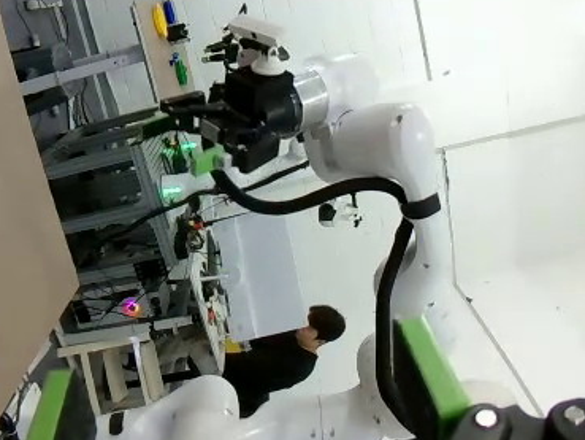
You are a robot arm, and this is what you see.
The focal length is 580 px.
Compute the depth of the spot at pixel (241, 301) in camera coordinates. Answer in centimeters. 258.9 centimeters.
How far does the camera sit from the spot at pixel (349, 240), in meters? 4.060 meters.
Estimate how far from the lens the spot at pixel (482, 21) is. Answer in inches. 145.8 inches.
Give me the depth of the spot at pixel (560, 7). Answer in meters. 3.660 meters.
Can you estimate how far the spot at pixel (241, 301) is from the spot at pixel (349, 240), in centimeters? 161.5 centimeters.
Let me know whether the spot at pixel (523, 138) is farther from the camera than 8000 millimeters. No.
